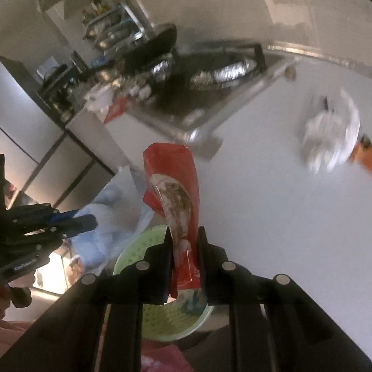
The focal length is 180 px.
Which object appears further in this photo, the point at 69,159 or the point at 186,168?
the point at 69,159

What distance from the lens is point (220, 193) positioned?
0.687ft

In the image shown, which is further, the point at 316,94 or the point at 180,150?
the point at 316,94

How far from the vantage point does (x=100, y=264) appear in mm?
179

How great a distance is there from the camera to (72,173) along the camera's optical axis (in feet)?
3.850

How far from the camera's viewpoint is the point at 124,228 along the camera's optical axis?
0.183 meters

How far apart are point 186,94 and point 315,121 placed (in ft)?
0.988

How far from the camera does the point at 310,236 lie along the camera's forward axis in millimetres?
138

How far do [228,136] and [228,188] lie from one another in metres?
0.094

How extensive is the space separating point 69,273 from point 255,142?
1.474 meters

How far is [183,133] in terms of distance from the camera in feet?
0.965

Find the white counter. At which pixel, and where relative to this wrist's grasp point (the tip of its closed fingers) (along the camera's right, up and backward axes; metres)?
(271,215), offset (0.090, 0.008, -0.040)

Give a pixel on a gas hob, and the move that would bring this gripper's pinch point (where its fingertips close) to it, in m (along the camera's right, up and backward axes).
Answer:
[214,74], offset (0.067, 0.300, -0.223)

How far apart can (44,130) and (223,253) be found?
1.330 m

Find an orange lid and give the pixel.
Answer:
(371, 159)

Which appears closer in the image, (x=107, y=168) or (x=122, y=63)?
(x=122, y=63)

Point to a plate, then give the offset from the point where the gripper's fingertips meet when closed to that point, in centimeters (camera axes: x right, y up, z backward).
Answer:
[331, 137], offset (17.1, 9.6, -2.0)

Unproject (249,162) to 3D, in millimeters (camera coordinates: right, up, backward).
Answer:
(82, 31, -218)

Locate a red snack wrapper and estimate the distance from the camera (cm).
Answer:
(174, 183), 11.0 cm

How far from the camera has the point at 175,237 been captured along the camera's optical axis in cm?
9.9

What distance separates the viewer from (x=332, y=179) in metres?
0.153

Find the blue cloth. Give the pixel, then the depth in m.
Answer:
(105,223), 0.171 m

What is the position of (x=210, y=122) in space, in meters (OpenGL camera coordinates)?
(0.042, 0.109, -0.286)
